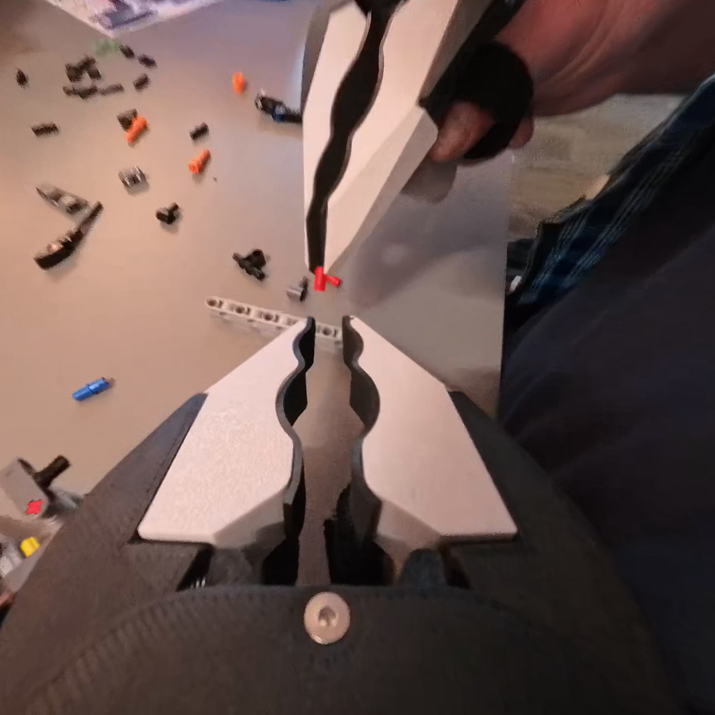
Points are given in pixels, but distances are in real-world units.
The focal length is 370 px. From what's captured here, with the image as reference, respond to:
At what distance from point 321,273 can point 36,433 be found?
0.494ft

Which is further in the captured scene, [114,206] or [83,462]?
[114,206]

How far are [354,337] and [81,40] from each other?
44.7 centimetres

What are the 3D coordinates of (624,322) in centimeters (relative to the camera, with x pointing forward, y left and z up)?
(14.5, -9.8, 1.3)

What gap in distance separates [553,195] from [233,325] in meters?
1.611

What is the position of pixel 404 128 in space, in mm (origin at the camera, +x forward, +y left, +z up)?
(126, -15, 77)

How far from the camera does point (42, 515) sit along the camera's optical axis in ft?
0.340

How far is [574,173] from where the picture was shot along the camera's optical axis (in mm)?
1535

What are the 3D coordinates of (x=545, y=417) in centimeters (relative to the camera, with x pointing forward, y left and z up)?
(16.3, -7.9, -2.5)

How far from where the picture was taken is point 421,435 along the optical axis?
0.083 m

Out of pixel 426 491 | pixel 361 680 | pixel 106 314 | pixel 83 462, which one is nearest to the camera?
pixel 361 680

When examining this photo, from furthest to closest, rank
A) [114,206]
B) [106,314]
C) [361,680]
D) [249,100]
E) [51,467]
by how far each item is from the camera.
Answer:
[249,100] > [114,206] > [106,314] > [51,467] > [361,680]

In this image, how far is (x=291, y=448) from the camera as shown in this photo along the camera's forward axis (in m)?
0.078

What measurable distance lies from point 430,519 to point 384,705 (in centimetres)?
2.8

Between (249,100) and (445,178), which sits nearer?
(445,178)

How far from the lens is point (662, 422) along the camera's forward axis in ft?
0.381

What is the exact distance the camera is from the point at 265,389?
0.308 ft

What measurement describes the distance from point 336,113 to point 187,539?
0.154m

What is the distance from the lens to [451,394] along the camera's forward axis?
96mm

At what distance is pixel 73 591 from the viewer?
0.052 m

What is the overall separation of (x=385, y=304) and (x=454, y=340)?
43mm

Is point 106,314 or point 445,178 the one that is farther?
point 106,314

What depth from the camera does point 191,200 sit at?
9.57 inches
